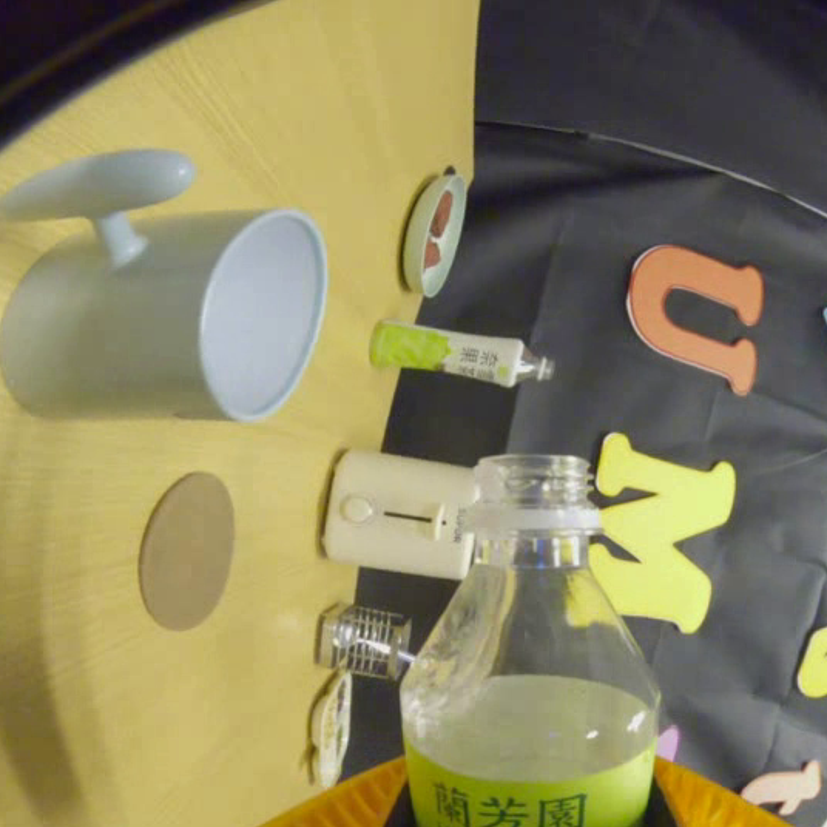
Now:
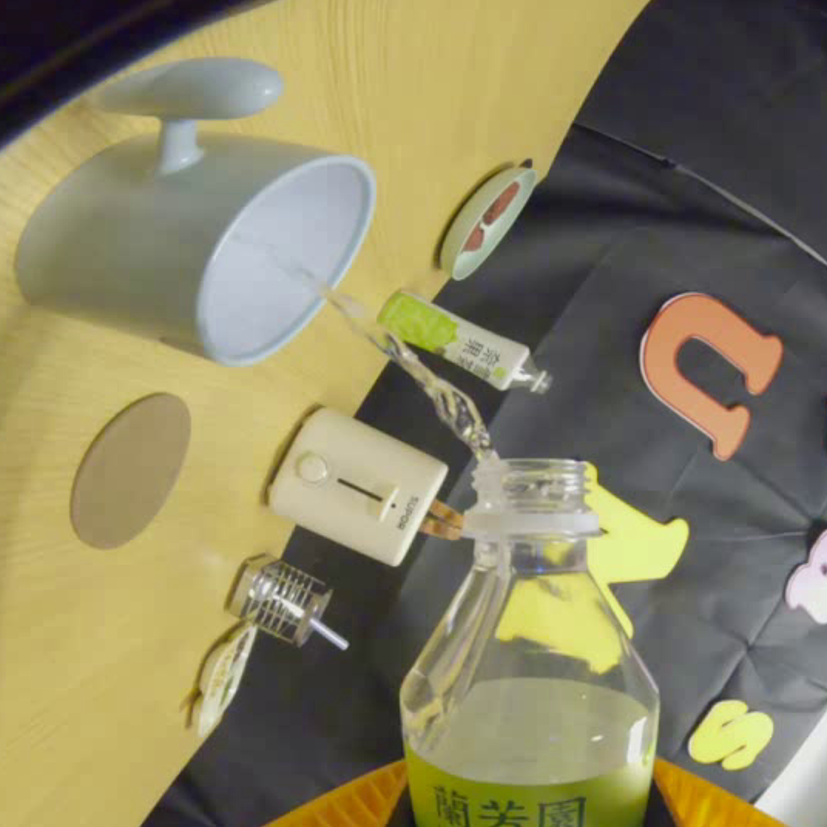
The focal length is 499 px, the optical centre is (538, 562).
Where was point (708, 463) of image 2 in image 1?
[731, 401]
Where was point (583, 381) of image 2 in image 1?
[585, 357]
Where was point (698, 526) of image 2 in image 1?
[742, 464]
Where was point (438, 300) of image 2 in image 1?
[420, 319]
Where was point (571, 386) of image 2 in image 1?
[575, 364]
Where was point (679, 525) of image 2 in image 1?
[723, 468]
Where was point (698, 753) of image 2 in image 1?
[808, 688]
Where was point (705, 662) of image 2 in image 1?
[791, 595]
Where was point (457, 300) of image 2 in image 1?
[438, 314]
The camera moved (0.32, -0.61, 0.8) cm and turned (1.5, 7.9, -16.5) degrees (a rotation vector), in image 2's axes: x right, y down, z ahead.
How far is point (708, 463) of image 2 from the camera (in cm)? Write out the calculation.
In image 1: (731, 401)
Lens distortion: too large to triangulate
Depth by eye ≈ 90.0 cm
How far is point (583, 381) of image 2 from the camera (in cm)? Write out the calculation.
In image 1: (585, 357)
Lens distortion: too large to triangulate
Depth by eye ≈ 79.1 cm
